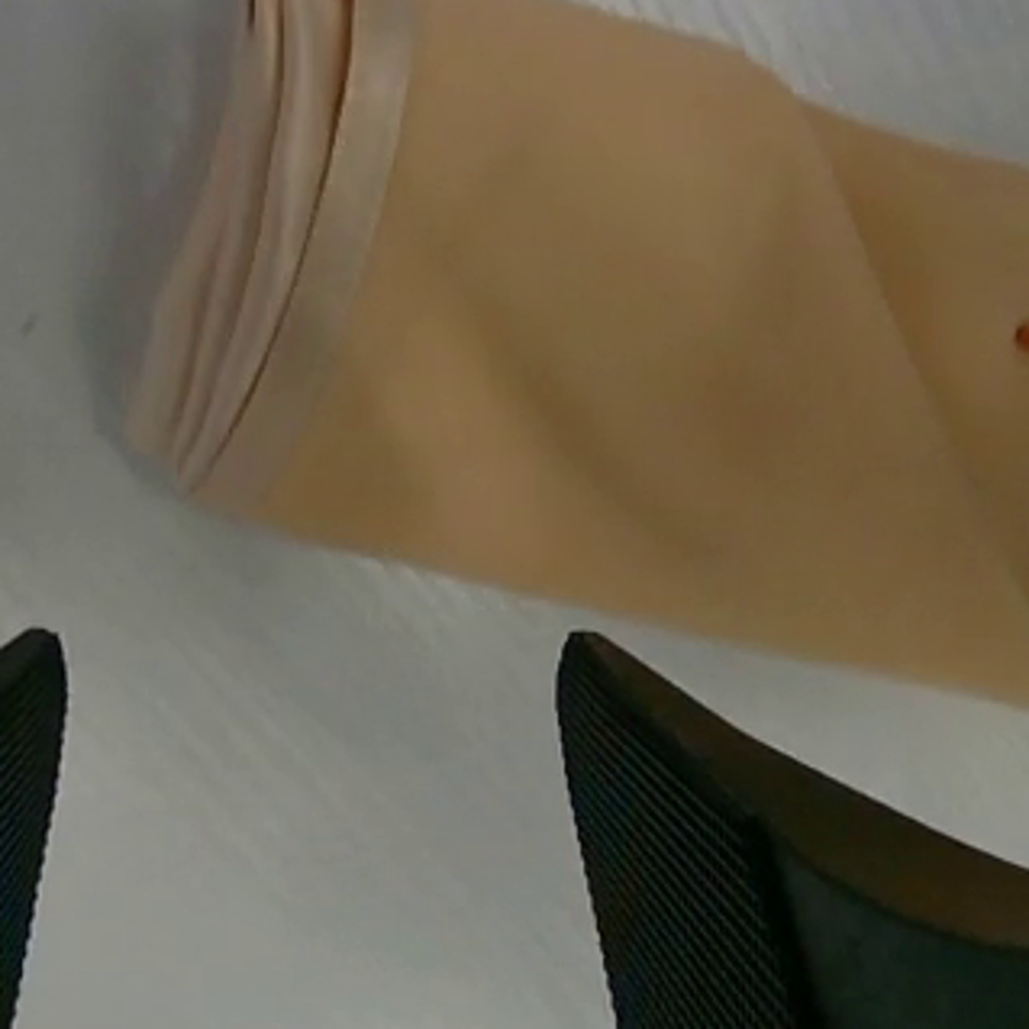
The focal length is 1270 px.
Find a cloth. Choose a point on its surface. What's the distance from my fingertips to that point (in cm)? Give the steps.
Where the fingertips would meet: at (306, 669), depth ≈ 14.9 cm
Cloth: at (549, 311), depth ≈ 19.4 cm
Ahead = object depth − fingertip depth = 19.4 − 14.9 = 4.5 cm
Right of the fingertips ≈ 3.6 cm
Down from the fingertips ≈ -4.9 cm
Straight-line distance = √(ahead² + right² + down²) = √(4.5² + 3.6² + (-4.9)²) = 7.6 cm
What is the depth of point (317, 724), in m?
0.23
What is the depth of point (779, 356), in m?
0.20
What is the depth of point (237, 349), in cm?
18.5
